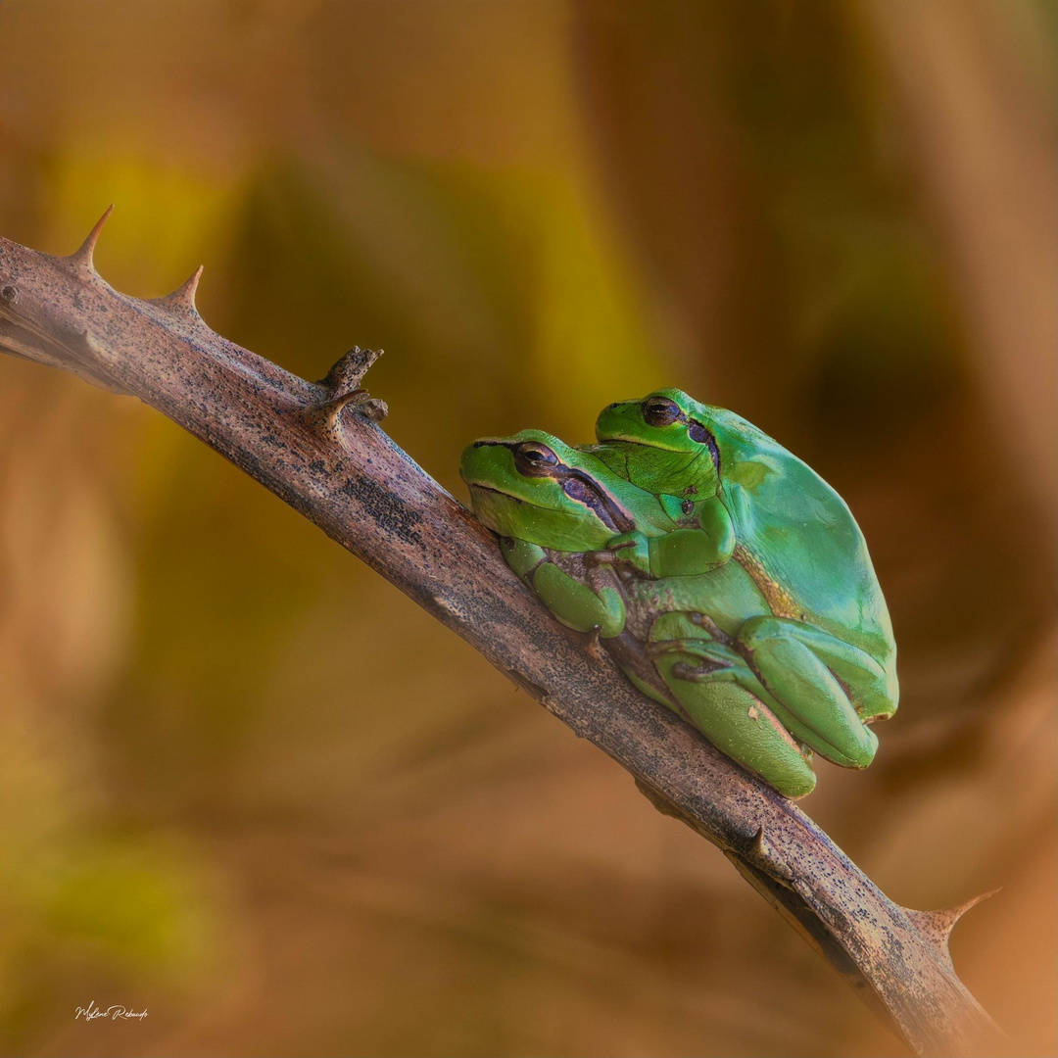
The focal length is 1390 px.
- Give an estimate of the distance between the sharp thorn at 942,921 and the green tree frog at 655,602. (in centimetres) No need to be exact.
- Roughly 4 cm
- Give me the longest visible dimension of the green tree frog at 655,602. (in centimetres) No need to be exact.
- Roughly 4 cm
